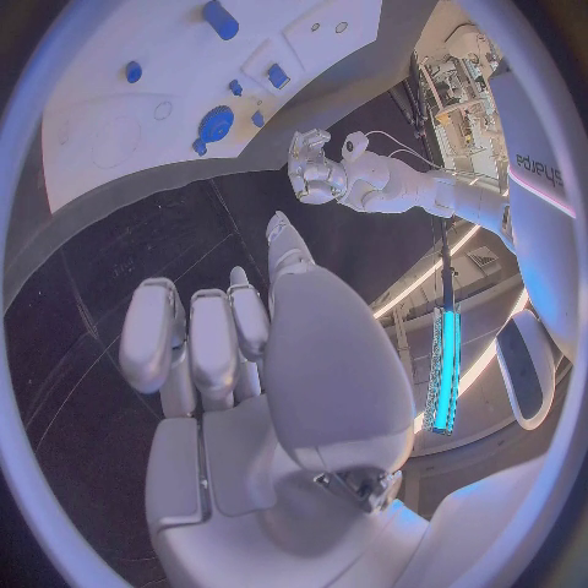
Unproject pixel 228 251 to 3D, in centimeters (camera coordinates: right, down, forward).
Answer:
(-35.7, -20.0, 93.6)

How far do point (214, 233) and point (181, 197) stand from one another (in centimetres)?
25.1

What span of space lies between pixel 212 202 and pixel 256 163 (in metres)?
0.504

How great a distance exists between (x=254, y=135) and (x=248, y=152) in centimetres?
7.4

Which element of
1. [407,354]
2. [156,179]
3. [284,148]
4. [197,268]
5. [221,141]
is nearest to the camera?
[156,179]

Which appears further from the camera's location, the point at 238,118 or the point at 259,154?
the point at 259,154

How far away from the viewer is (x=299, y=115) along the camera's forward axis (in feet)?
1.179

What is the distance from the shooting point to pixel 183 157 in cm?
22.3

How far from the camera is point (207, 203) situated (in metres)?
0.848

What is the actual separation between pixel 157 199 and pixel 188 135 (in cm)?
68.6

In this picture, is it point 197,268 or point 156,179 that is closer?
point 156,179

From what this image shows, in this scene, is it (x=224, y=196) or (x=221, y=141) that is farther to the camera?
(x=224, y=196)

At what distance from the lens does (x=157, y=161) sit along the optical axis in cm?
17.9

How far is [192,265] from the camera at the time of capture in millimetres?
767

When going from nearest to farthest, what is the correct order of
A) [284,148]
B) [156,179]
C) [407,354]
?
[156,179] → [284,148] → [407,354]

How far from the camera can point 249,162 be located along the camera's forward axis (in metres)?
0.461

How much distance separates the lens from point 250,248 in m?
1.056

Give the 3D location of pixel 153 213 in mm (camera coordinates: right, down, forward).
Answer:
(-657, -313, 613)

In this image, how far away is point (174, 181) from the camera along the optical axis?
0.267 metres

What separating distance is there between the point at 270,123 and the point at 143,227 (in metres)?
0.691

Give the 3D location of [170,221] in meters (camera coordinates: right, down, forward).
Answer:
(-0.593, -0.294, 0.681)

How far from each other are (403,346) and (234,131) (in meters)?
2.821

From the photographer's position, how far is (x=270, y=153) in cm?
50.5
